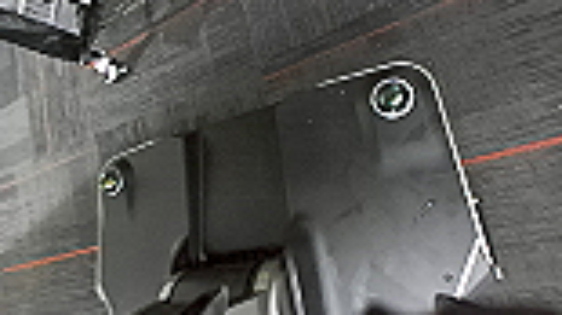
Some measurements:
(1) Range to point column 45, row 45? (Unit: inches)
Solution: 28.0 in.
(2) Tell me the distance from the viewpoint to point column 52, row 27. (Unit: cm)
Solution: 69.7 cm.
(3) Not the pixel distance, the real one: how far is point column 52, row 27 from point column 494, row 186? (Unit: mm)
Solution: 994 mm.
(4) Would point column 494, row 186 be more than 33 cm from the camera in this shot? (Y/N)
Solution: Y.
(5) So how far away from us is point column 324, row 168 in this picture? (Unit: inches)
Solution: 17.6 in.
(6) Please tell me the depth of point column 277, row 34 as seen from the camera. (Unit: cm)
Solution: 80.5 cm.
